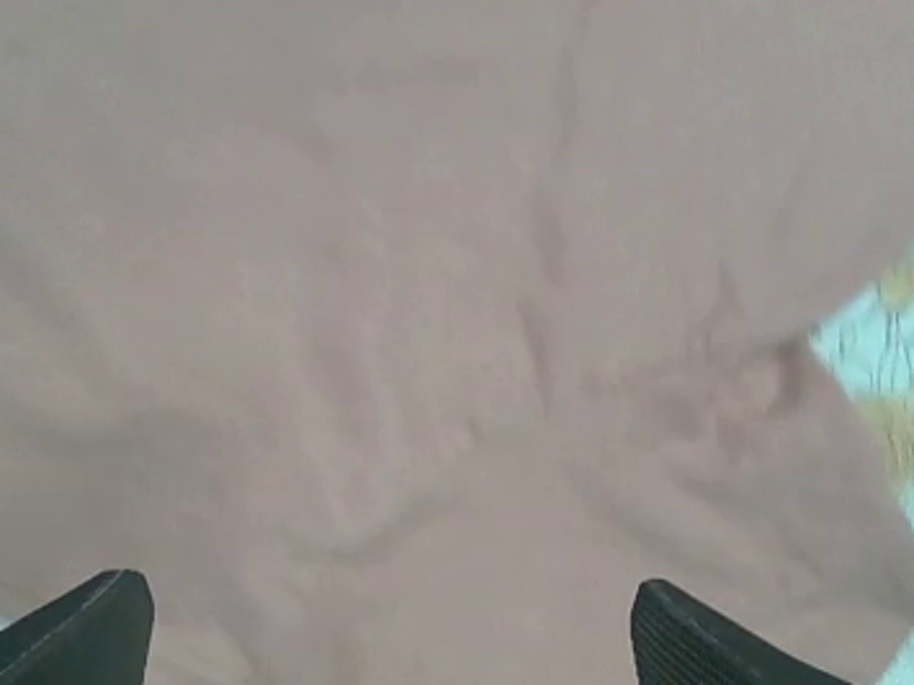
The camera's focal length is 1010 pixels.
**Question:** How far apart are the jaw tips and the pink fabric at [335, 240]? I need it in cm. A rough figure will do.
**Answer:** It measures 16cm.

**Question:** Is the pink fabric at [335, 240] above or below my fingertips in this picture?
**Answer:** In the picture, the pink fabric at [335, 240] is above the fingertips.

